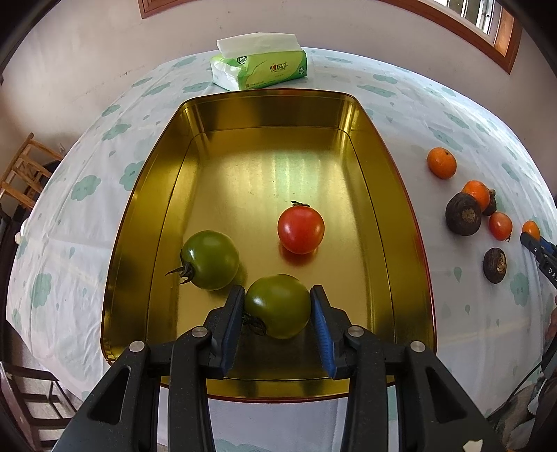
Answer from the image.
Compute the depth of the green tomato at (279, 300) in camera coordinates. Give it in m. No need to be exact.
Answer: 0.10 metres
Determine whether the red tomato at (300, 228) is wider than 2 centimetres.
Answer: Yes
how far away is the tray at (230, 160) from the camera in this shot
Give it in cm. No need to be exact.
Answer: 19 centimetres
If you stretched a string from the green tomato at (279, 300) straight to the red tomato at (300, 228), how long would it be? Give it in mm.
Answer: 48 millimetres
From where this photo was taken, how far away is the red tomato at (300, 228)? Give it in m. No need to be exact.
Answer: 0.13 metres
